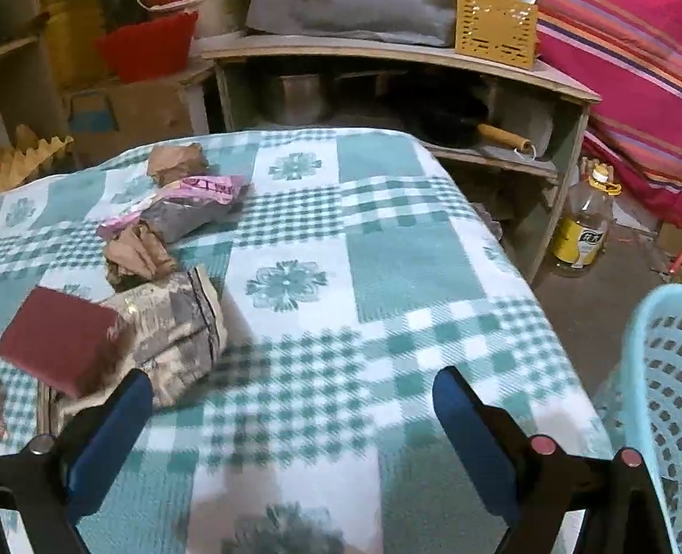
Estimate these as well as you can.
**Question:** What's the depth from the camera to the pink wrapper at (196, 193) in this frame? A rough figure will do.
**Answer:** The pink wrapper at (196, 193) sits about 233 mm away.

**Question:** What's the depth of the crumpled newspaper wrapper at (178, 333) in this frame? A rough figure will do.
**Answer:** The crumpled newspaper wrapper at (178, 333) sits about 174 mm away.

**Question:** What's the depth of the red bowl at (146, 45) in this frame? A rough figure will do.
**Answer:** The red bowl at (146, 45) sits about 532 mm away.

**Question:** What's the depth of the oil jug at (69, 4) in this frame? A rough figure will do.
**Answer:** The oil jug at (69, 4) sits about 486 mm away.

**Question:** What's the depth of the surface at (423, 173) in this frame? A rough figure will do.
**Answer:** The surface at (423, 173) sits about 319 mm away.

